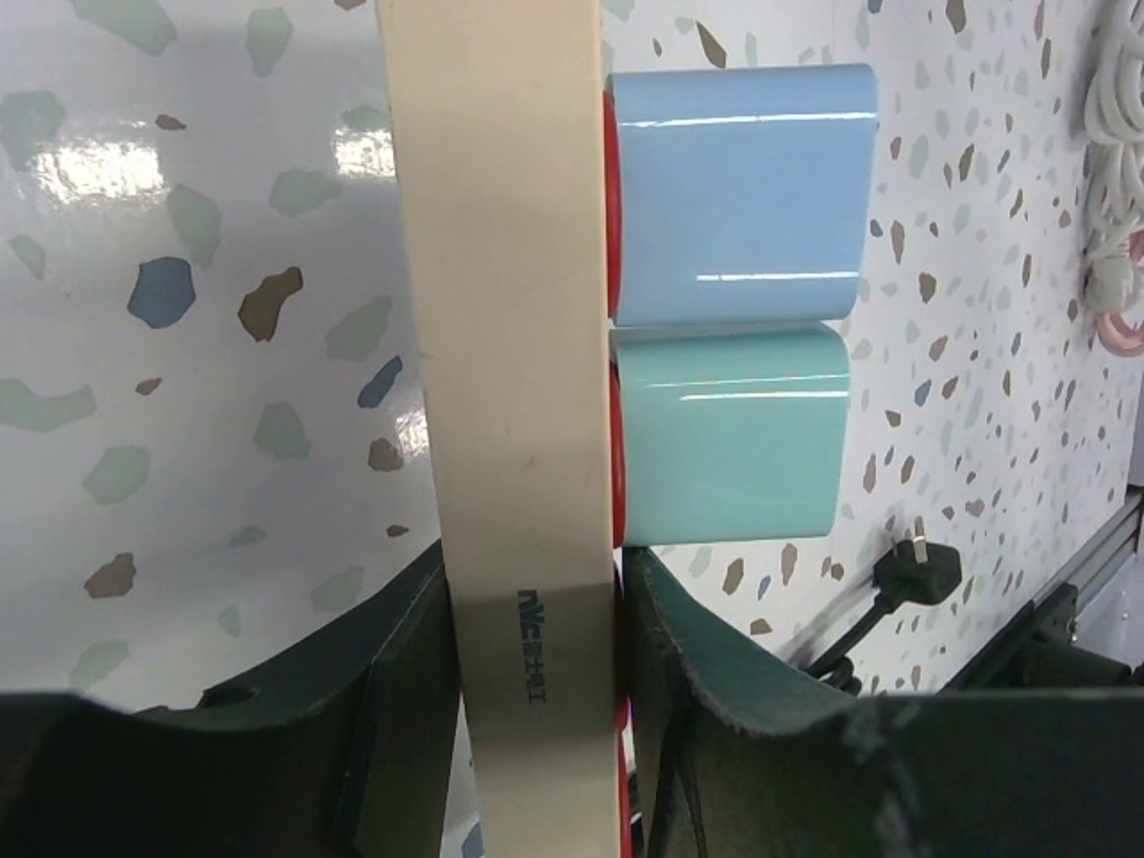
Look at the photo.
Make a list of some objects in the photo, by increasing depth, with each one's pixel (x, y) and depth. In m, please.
blue cylinder: [746, 193]; 0.115 m
mint green cylinder: [731, 437]; 0.127 m
black power plug: [916, 571]; 0.358 m

